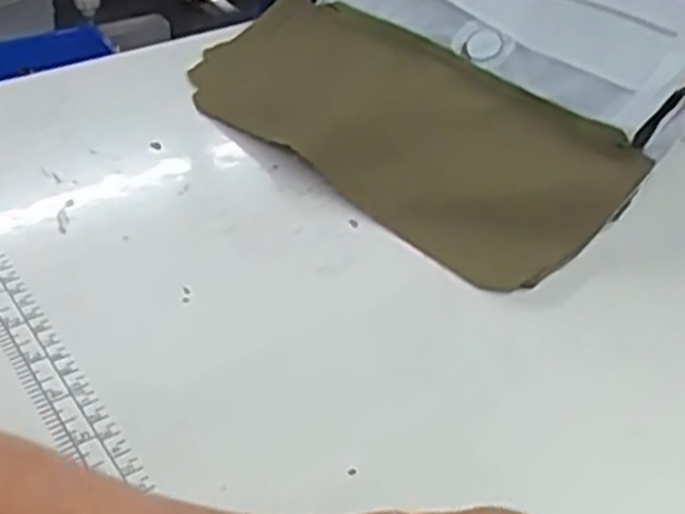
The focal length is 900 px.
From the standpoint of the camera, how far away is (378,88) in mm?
538

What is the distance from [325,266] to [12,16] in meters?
1.790

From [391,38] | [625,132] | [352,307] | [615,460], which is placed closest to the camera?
[615,460]

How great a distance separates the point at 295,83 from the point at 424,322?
20.6 centimetres

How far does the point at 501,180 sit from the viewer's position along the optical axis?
0.479m

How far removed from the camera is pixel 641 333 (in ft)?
1.373

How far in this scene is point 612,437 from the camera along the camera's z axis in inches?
14.67

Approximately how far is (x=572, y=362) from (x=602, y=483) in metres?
0.063

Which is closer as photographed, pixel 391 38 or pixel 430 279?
pixel 430 279

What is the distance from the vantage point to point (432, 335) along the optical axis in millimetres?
409

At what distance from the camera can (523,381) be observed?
39.3 centimetres

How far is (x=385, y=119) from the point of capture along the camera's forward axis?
519mm

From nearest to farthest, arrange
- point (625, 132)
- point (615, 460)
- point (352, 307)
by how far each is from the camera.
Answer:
1. point (615, 460)
2. point (352, 307)
3. point (625, 132)

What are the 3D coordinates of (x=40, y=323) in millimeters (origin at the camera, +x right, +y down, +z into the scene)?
(-132, 29, 388)

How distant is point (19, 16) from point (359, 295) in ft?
5.919

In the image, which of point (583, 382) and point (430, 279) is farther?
point (430, 279)

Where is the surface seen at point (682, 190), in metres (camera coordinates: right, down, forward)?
(0.190, -0.038, 0.517)

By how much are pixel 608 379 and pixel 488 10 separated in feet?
0.830

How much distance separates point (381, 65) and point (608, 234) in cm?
17.3

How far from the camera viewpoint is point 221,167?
0.485 m

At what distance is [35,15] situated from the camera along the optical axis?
6.474 ft

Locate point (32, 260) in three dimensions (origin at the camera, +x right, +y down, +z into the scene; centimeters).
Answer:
(-14.9, 0.2, 42.6)

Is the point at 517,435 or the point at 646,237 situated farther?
the point at 646,237
